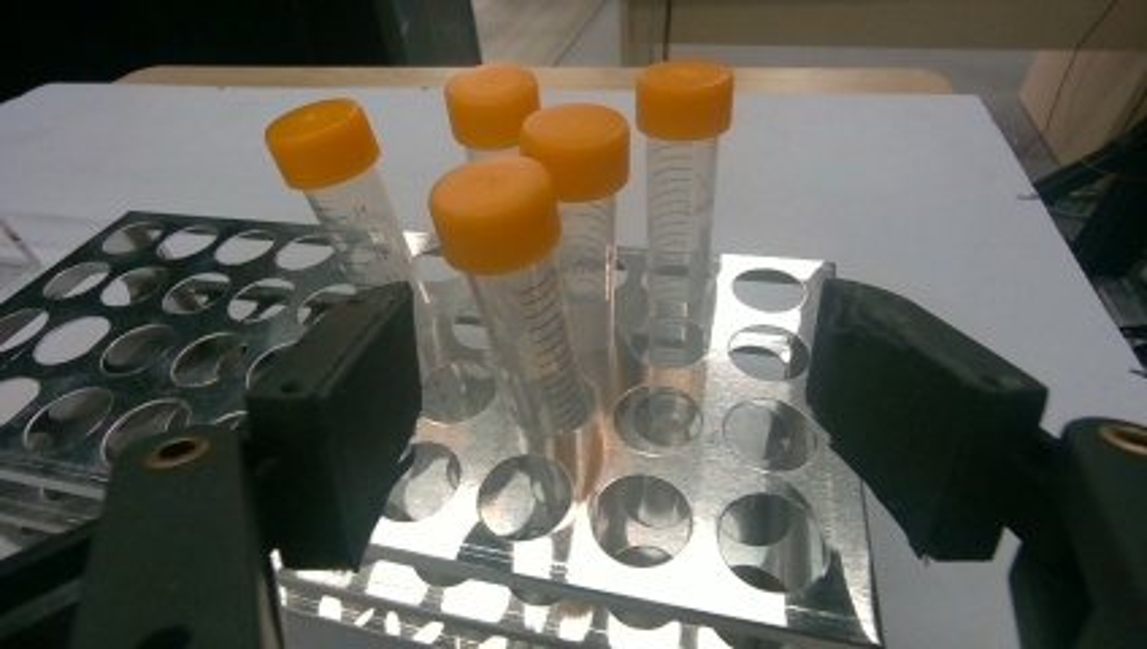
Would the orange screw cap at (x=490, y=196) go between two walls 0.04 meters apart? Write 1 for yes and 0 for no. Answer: 1
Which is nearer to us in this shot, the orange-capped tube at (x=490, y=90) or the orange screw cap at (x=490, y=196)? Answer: orange screw cap
